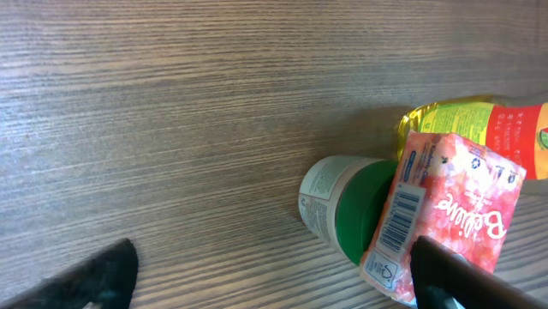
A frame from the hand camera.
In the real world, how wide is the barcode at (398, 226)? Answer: Around 1.2 centimetres.
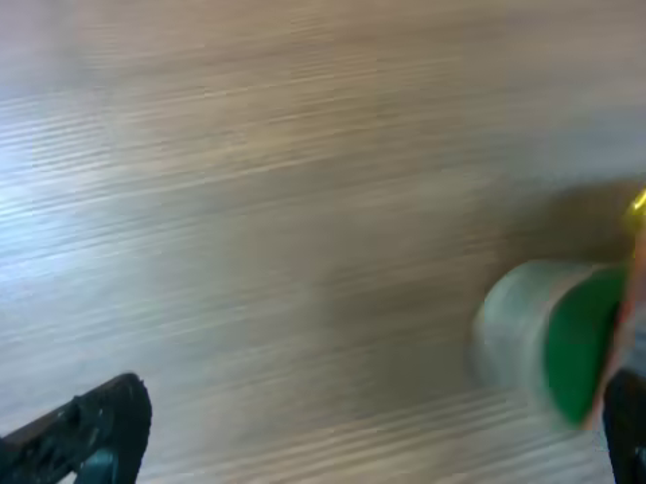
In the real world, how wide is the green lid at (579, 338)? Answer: Around 2.2 centimetres.
